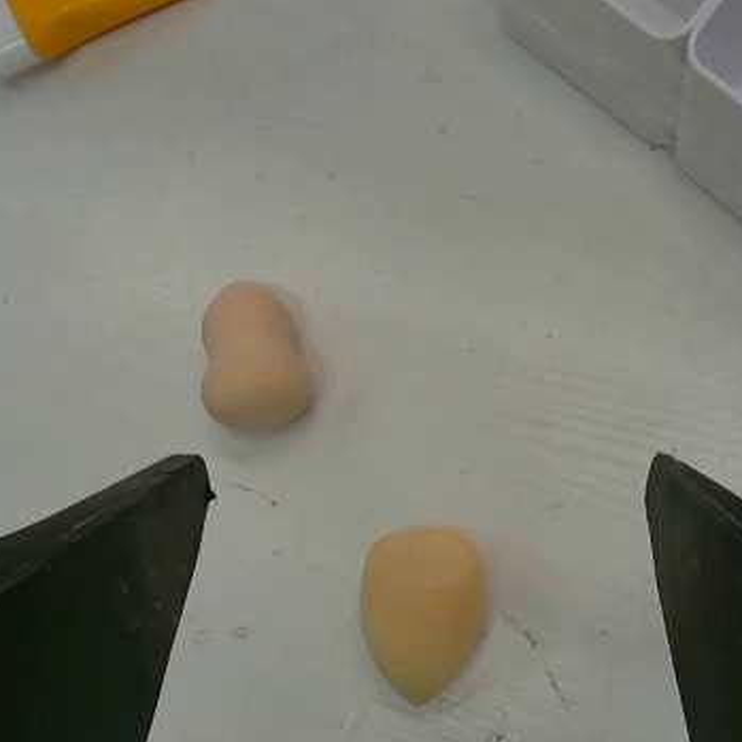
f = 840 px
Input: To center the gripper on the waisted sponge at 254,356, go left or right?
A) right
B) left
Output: B
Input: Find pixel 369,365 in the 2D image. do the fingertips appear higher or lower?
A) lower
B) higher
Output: A
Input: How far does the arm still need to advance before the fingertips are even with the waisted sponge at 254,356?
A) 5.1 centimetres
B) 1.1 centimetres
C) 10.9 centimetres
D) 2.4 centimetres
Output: C
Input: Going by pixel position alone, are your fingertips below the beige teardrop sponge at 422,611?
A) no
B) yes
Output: A
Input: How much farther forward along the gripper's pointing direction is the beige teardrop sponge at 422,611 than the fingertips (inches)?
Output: 1.1 inches.
